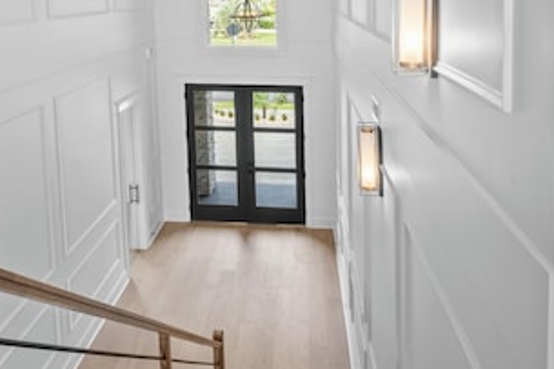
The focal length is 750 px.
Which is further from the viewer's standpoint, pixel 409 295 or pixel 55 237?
pixel 55 237

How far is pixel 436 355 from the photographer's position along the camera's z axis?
2637 mm

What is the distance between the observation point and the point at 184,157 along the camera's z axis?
31.9ft

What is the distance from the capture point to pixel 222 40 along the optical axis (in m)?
9.36

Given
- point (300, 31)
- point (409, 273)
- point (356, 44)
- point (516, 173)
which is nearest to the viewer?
point (516, 173)

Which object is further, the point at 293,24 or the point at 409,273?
the point at 293,24

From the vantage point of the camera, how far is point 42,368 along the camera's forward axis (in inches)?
220

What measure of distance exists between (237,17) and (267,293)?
354 cm

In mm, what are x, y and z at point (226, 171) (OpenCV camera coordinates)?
(-682, -176, 9892)

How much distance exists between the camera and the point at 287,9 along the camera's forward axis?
9.18m

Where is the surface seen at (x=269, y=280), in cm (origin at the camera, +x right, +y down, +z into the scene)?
(-9, 105, 830)

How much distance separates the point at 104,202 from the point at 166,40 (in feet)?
9.78

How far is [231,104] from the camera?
9.66 m

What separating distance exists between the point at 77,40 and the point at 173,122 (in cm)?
346

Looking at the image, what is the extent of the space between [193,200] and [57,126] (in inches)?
169

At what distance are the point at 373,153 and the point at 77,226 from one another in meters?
3.39

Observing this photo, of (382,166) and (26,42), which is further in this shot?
(26,42)

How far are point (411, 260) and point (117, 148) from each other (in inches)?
197

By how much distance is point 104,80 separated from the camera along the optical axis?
23.2 feet

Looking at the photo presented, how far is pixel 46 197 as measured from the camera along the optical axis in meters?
5.54

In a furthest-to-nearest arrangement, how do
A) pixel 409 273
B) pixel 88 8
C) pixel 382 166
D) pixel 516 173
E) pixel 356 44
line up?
pixel 88 8, pixel 356 44, pixel 382 166, pixel 409 273, pixel 516 173

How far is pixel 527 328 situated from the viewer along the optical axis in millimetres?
1454

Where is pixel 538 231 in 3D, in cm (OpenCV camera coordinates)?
(46, 8, 137)
